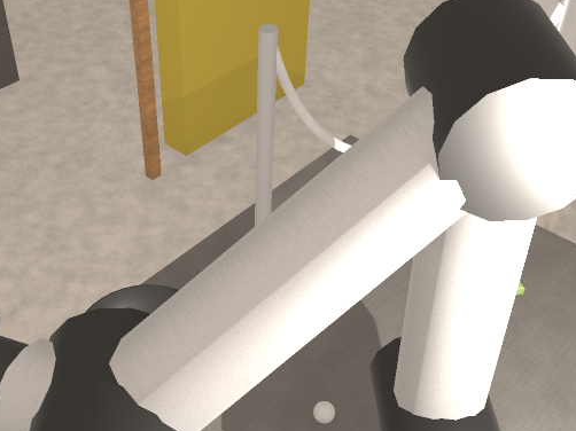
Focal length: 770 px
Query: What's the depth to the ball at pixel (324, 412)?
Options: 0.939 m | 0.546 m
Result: 0.939 m
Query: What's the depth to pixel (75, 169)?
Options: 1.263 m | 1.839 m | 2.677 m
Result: 2.677 m
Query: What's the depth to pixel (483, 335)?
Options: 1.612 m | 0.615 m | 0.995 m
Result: 0.615 m
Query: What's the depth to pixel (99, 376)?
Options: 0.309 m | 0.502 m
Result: 0.502 m
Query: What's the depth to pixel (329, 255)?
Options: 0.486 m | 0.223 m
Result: 0.486 m
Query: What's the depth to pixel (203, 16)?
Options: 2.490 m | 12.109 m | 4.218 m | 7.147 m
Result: 2.490 m
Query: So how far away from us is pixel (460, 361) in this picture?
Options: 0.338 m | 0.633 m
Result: 0.633 m
